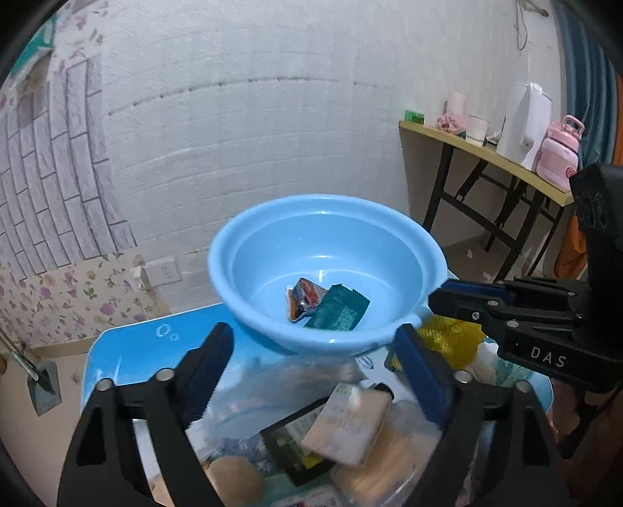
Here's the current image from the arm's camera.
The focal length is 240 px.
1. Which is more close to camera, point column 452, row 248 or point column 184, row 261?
Looks like point column 184, row 261.
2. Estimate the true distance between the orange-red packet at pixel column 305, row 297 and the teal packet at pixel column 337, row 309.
Around 4.0 cm, point to point.
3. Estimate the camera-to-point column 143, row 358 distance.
Its depth is about 22.2 cm.
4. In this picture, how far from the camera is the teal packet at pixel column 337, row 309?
Roughly 26.6 cm.
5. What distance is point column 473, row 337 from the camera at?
It's about 19.8 cm away.
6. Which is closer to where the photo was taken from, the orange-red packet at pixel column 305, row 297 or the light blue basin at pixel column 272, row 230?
The orange-red packet is in front.
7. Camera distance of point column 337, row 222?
Close to 35.4 cm.
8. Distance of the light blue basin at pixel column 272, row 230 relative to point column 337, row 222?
The distance is about 9.7 cm.
